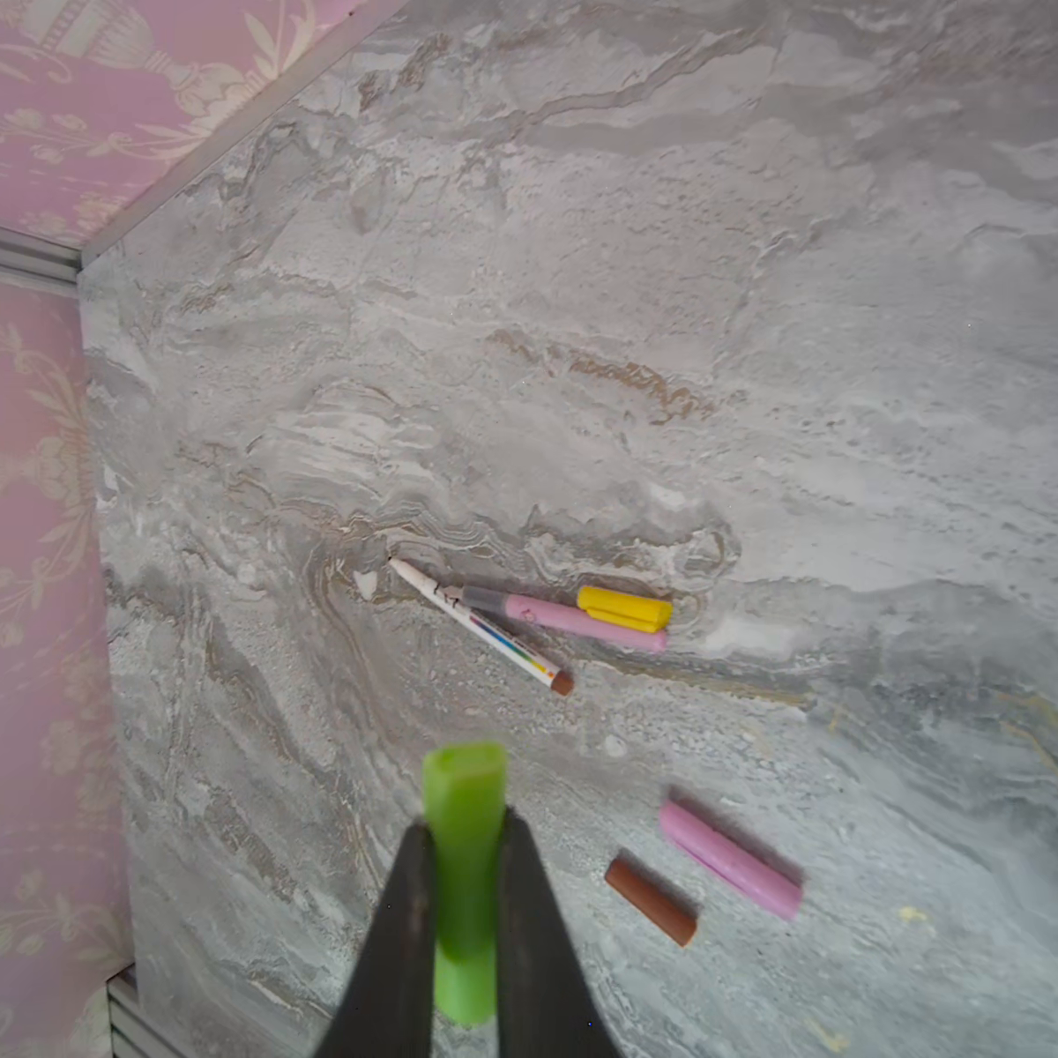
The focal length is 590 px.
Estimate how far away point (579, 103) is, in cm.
28.6
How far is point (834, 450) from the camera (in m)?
0.23
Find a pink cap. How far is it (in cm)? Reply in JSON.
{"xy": [688, 831], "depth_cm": 25.9}
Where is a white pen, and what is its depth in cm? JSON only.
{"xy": [553, 677], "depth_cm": 29.5}
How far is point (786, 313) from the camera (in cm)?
23.8
